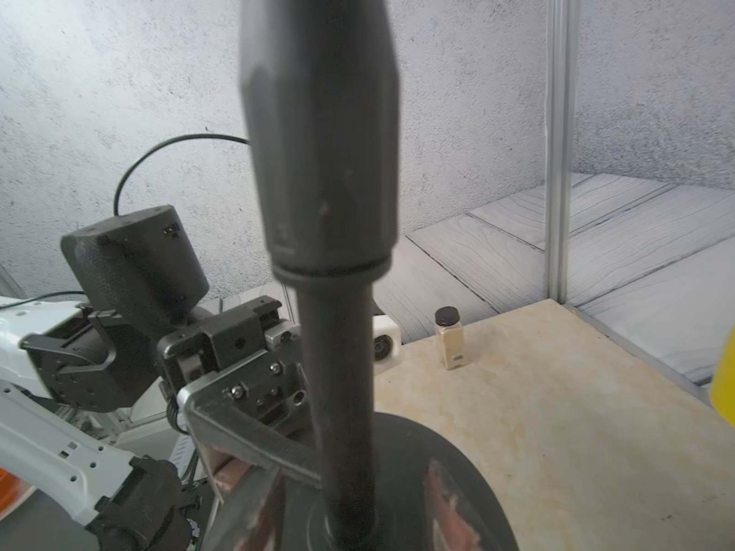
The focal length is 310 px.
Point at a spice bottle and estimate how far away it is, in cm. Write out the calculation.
Position in the image: (449, 329)
Endpoints: (445, 306), (454, 368)
Size in the image = sqrt((454 - 445)^2 + (368 - 306)^2) = 63 px
True size: about 11.3 cm
Distance = focal length * true size / size in the image = 310 * 11.3 / 63 = 55.6 cm
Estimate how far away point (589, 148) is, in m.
0.53
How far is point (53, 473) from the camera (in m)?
0.31
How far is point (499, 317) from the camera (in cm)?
67.3
